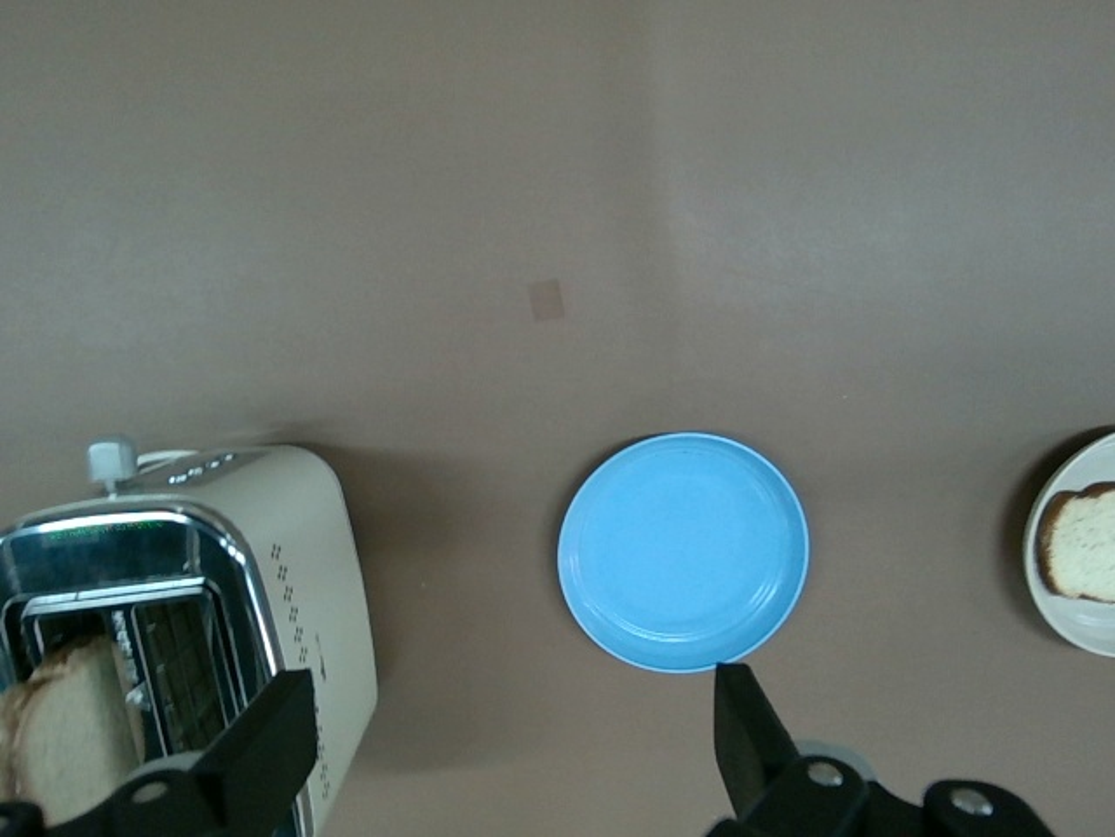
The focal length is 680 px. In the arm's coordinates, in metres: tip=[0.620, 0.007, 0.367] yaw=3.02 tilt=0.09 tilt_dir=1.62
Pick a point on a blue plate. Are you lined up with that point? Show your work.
Blue plate: at (683, 544)
Spot straight below the gripper: (543, 422)
Error right in the image ≈ 0.111 m
Error up in the image ≈ -0.101 m
Image right, in the arm's axes = (cos(yaw), sin(yaw)) = (cos(3.02), sin(3.02)) = (-0.993, 0.121)
Image up, in the arm's axes = (-sin(yaw), cos(yaw)) = (-0.121, -0.993)
Move = error right * image right + error up * image up = 0.111 * (-0.993, 0.121) + (-0.101) * (-0.121, -0.993) = (-0.098, 0.114) m
New position = tip + move = (0.620, 0.007) + (-0.098, 0.114) = (0.522, 0.121) m
Length of the move = sqrt((-0.098)^2 + 0.114^2) = 0.150 m
Lined up (within 0.02 m)? 0.150 >= 0.02, so no
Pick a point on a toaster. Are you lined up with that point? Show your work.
Toaster: at (215, 565)
Spot straight below the gripper: (543, 422)
Error right in the image ≈ -0.173 m
Error up in the image ≈ -0.042 m
Image right, in the arm's axes = (cos(yaw), sin(yaw)) = (cos(3.02), sin(3.02)) = (-0.993, 0.121)
Image up, in the arm's axes = (-sin(yaw), cos(yaw)) = (-0.121, -0.993)
Move = error right * image right + error up * image up = -0.173 * (-0.993, 0.121) + (-0.042) * (-0.121, -0.993) = (0.177, 0.021) m
New position = tip + move = (0.620, 0.007) + (0.177, 0.021) = (0.797, 0.028) m
Length of the move = sqrt(0.177^2 + 0.021^2) = 0.178 m
Lined up (within 0.02 m)? 0.178 >= 0.02, so no
